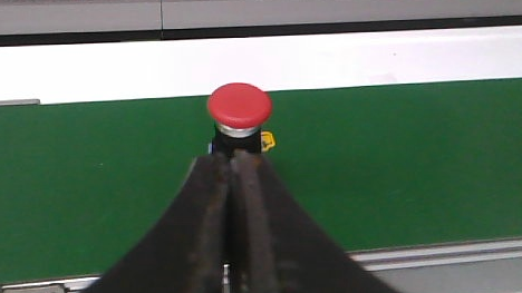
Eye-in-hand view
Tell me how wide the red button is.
~35 millimetres
